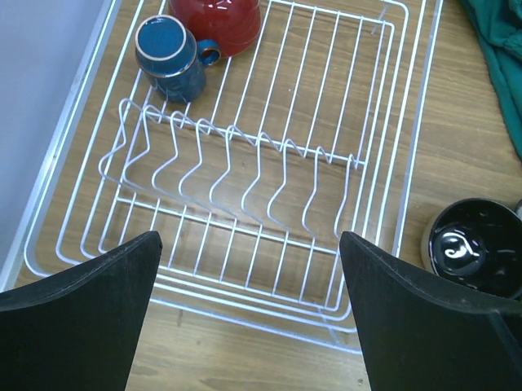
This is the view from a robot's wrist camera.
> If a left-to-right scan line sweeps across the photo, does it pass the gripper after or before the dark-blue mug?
after
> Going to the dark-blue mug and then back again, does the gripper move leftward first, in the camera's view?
yes
